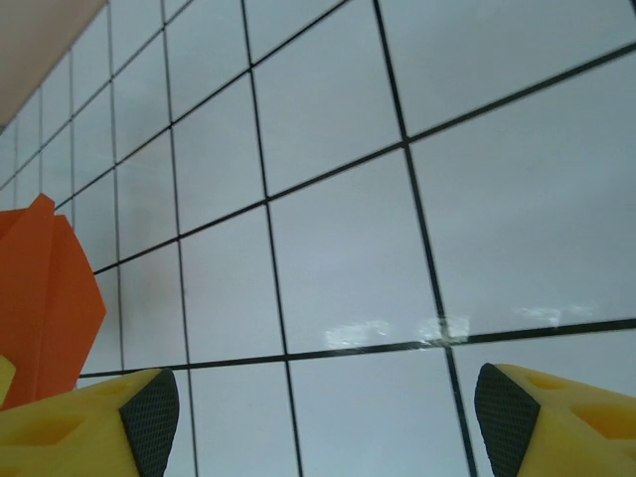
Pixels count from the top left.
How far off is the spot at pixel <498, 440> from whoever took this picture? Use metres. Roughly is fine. 0.08 m
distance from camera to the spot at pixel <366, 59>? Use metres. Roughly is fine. 0.22 m
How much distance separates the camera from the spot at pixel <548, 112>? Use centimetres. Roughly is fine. 16 cm
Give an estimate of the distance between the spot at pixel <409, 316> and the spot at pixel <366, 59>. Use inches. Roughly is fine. 6 in
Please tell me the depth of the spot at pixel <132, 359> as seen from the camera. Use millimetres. 343 mm
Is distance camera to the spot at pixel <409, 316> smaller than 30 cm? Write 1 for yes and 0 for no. 1
